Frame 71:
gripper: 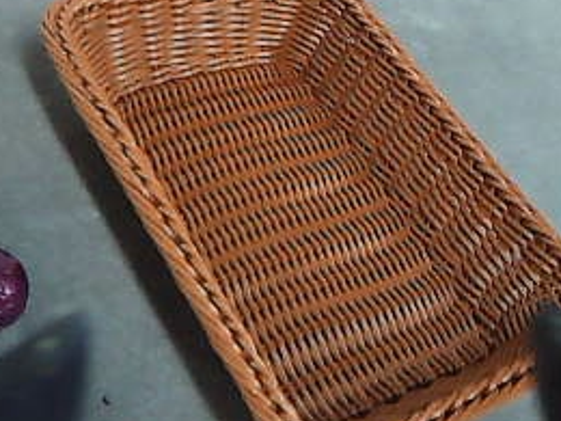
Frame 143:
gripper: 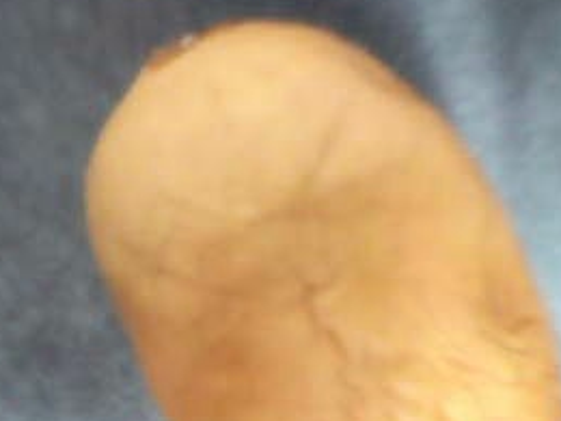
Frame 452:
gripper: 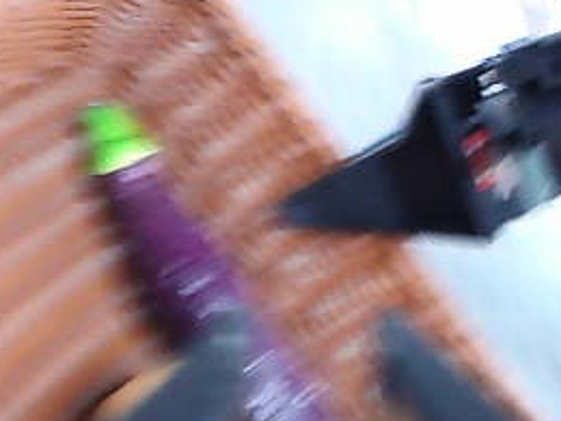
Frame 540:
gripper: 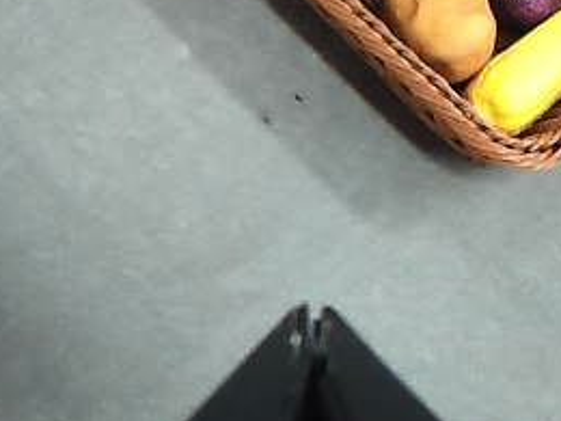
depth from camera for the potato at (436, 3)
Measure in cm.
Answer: roughly 52.1 centimeters
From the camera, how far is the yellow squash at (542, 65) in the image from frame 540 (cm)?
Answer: roughly 51.2 centimeters
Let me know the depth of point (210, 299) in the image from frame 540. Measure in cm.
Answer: roughly 48.0 centimeters
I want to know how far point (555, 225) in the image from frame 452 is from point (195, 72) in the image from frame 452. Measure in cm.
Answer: roughly 53.5 centimeters
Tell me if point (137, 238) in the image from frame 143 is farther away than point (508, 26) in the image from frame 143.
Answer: no
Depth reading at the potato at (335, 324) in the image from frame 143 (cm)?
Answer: roughly 12.1 centimeters
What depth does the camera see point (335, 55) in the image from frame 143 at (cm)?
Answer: roughly 13.0 centimeters
